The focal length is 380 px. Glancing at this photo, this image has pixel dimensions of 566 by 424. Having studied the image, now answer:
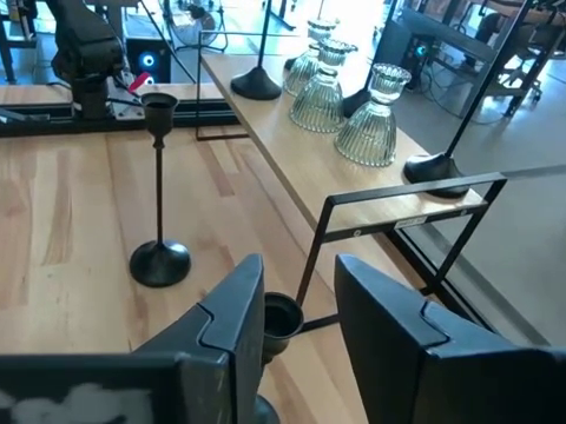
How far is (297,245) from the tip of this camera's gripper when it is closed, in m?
0.400

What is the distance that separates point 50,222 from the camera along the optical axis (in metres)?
0.459

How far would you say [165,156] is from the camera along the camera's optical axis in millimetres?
611

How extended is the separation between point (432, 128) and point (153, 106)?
2.958 metres

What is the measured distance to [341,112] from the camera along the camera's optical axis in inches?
17.94

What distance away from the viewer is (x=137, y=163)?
58.3 centimetres

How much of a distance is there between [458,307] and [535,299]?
1623mm

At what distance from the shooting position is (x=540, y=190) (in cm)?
253.9

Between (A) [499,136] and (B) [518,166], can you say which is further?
(A) [499,136]

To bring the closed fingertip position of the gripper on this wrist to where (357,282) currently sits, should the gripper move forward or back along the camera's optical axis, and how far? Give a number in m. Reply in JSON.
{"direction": "back", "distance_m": 0.021}

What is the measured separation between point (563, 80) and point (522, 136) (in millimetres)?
1782

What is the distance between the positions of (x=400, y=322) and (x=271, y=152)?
33.9cm

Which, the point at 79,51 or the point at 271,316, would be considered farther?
the point at 79,51

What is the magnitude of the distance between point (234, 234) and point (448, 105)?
10.798ft

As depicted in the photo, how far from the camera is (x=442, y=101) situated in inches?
131.24

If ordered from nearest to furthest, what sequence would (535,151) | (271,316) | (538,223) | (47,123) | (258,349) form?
(258,349), (271,316), (47,123), (538,223), (535,151)

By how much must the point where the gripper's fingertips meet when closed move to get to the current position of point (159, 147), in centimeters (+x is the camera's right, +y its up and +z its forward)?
(-11.7, 7.5, 23.0)

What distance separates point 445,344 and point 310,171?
1.077 feet

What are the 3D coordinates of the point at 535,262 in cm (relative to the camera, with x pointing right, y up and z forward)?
(127.5, -25.3, 196.5)

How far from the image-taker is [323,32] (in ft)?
1.537

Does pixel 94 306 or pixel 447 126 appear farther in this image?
pixel 447 126

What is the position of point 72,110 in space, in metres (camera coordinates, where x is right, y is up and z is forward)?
(-0.346, 0.168, 0.614)

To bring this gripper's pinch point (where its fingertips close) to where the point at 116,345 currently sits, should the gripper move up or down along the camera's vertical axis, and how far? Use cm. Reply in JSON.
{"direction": "down", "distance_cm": 11.0}

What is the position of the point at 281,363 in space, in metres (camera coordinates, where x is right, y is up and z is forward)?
(-0.002, -0.149, 0.379)

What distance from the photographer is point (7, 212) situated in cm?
45.7

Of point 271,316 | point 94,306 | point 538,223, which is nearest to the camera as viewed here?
point 271,316

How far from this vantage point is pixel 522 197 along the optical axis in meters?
2.434
